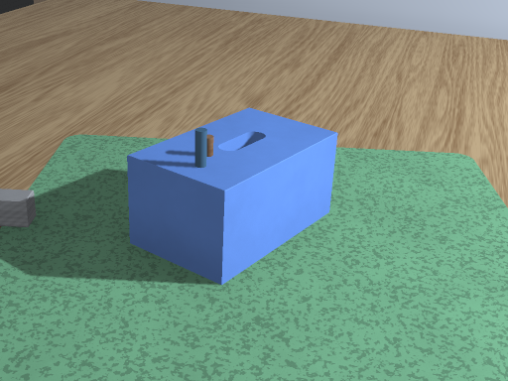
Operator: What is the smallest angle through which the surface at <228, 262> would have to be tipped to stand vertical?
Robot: approximately 0 deg
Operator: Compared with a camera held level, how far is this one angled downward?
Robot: approximately 25 deg
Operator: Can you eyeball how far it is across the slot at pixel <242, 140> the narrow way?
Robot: approximately 17 millimetres
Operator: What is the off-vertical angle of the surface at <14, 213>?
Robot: approximately 0 deg
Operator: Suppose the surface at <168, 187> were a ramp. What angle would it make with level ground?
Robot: approximately 90 deg
